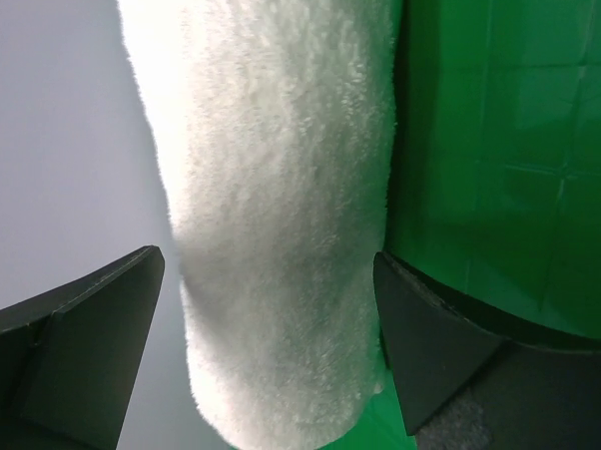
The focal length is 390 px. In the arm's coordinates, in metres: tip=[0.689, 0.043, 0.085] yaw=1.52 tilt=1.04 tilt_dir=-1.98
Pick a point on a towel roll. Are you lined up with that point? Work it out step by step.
Towel roll: pixel (282, 202)
Where the gripper would land, going straight down: (266, 260)
Gap right in the picture ~ 0.010 m
Gap up in the picture ~ 0.032 m
Picture right, in the arm's axes = (cos(yaw), sin(yaw)) = (cos(1.52), sin(1.52)) = (0.051, 0.999)
Picture up, in the arm's axes = (-sin(yaw), cos(yaw)) = (-0.999, 0.051)
Move = gap right * picture right + gap up * picture up = 0.010 * (0.051, 0.999) + 0.032 * (-0.999, 0.051) = (-0.031, 0.012) m
Target = tip + move = (0.689, 0.043) + (-0.031, 0.012) = (0.658, 0.055) m
Distance to move = sqrt((-0.031)**2 + 0.012**2) = 0.033 m
Lined up (within 0.02 m)? 0.033 >= 0.02, so no
